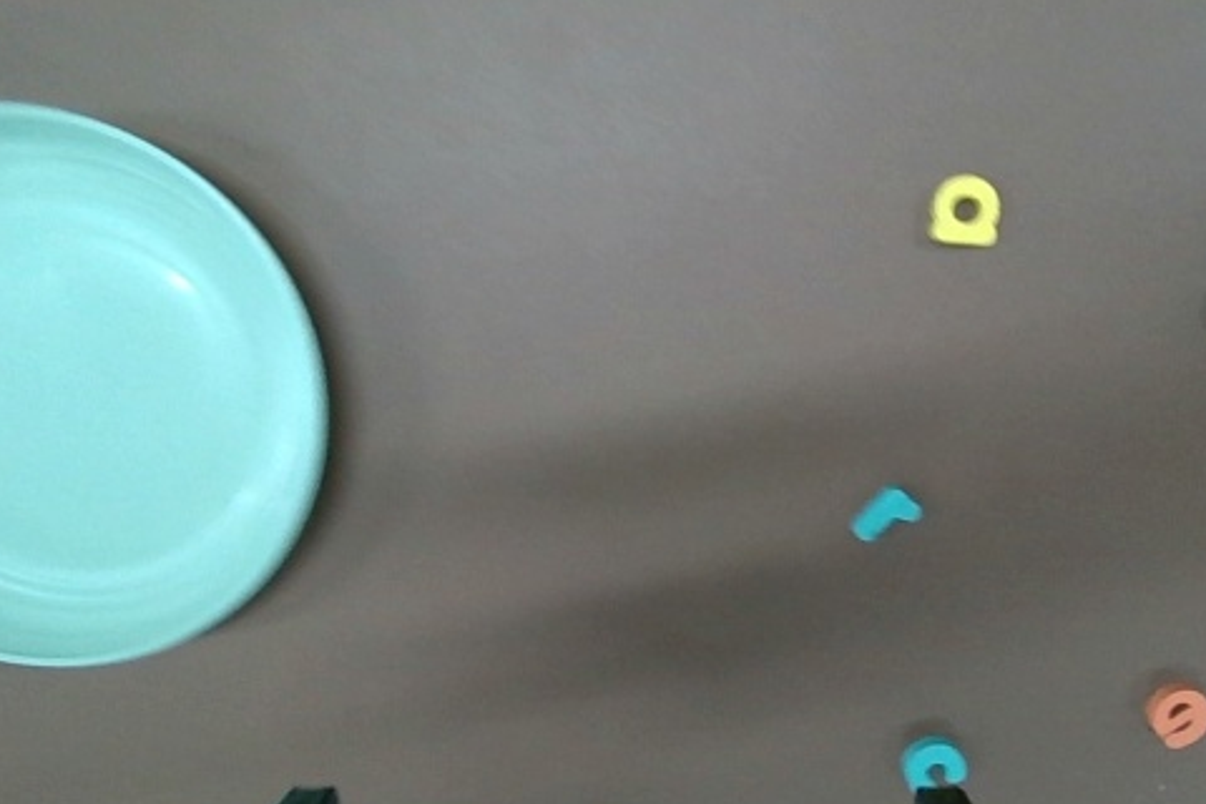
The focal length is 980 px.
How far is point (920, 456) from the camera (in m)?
0.39
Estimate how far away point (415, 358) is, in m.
0.37
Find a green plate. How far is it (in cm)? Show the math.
Pixel: (106, 378)
Edges: (103, 124), (103, 662)
Apparent size = 662 − 124 = 538 px
True size ≈ 19.3 cm
Depth = focal length × true size / apparent size = 980 × 19.3 / 538 = 35.2 cm
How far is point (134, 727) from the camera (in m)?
0.39
